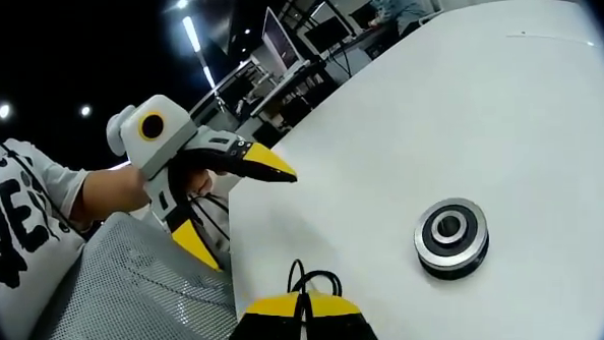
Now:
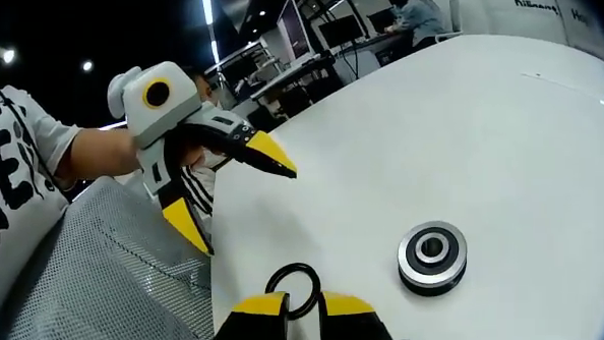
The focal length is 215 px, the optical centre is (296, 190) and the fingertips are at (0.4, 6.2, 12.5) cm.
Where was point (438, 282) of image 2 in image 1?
[460, 263]
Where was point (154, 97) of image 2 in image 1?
[149, 130]
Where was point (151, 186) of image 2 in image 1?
[159, 214]
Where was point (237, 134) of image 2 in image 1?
[234, 150]
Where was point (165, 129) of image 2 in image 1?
[166, 159]
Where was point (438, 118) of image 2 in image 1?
[434, 97]
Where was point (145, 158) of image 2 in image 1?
[152, 188]
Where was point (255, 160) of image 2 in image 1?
[255, 171]
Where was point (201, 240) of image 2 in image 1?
[211, 257]
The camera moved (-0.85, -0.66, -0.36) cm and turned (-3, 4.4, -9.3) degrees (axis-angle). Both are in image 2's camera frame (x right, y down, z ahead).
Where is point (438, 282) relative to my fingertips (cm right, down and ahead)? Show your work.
Match in image 1: (460, 263)
Lens distortion: large, but it has little effect on this depth
With the camera's turn undone = (460, 263) rotated by (3, -4.4, 9.3) degrees = (421, 270)
Disparity in x = 421 − 438 = -17 px
Pixels from centre = 421 − 296 = 125 px
Depth = (focal length × move right − pixels from centre × move ahead) ÷ disparity = (215 × (-0.85) − 125 × (-0.36)) ÷ (-17) = (-182.75 − (-45)) ÷ (-17) = -137.75 ÷ (-17) = 8.1 cm
Right of the camera ≈ 6.9 cm
Down from the camera ≈ 4.5 cm
From the fingertips = (right, down, depth) − fingertips = (6.9, 4.5, 8.1) − (0.4, 6.2, 12.5) = (6.5, -1.7, -4.4) cm
Between the fingers? no
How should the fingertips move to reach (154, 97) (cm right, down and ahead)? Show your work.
Match in image 1: (149, 130)
Lens distortion: too large to triangulate
Depth by eye ≈ 14.7 cm
Right of the camera ≈ -12.7 cm
Down from the camera ≈ -8.3 cm
From the fingertips = (right, down, depth) − fingertips = (-12.7, -8.3, 14.7) − (0.4, 6.2, 12.5) = (-13.1, -14.5, 2.2) cm
Between the fingers? no
